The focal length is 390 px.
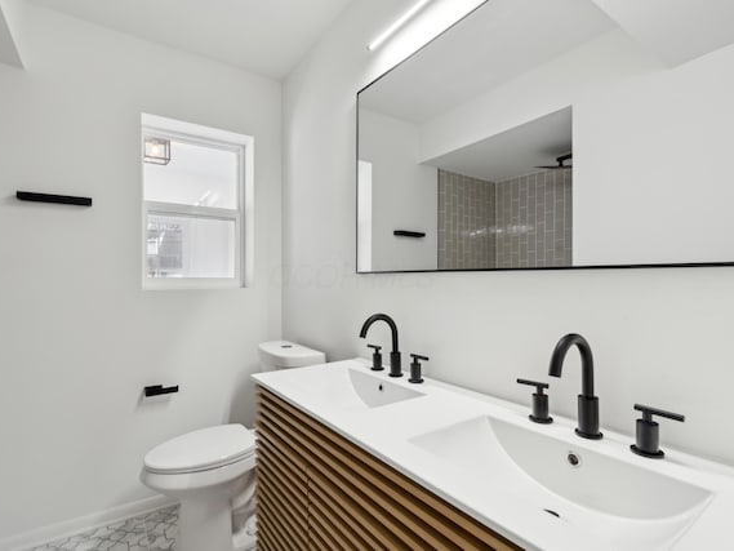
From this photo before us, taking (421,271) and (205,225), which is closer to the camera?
(421,271)

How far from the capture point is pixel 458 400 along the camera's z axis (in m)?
1.09

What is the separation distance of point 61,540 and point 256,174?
202 cm

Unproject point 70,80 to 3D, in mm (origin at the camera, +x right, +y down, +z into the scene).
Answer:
(-1380, -905, 1739)

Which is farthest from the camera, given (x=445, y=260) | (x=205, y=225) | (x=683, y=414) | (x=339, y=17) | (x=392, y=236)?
(x=205, y=225)

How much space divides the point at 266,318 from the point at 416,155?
1379 mm

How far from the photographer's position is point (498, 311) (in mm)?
1136

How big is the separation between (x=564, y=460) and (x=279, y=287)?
5.99 feet

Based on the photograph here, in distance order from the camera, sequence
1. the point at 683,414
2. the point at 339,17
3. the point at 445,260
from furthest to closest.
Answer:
1. the point at 339,17
2. the point at 445,260
3. the point at 683,414

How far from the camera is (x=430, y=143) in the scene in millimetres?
1332

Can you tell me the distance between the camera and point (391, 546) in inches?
28.3

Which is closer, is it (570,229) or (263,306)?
(570,229)

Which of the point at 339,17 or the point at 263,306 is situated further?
the point at 263,306

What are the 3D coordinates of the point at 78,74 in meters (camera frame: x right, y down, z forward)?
(-1.36, -0.95, 1.76)

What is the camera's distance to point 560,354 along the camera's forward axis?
78 centimetres

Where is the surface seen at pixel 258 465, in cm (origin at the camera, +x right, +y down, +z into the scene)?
(-39, 68, 138)

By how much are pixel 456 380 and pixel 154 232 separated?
5.90 ft

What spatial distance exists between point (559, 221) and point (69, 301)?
202 centimetres

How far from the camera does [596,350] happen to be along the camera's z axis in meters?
0.92

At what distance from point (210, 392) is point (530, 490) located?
1.77 m

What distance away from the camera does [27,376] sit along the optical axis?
5.39ft

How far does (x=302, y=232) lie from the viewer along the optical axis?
2.12 metres

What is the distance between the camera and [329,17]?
1844mm
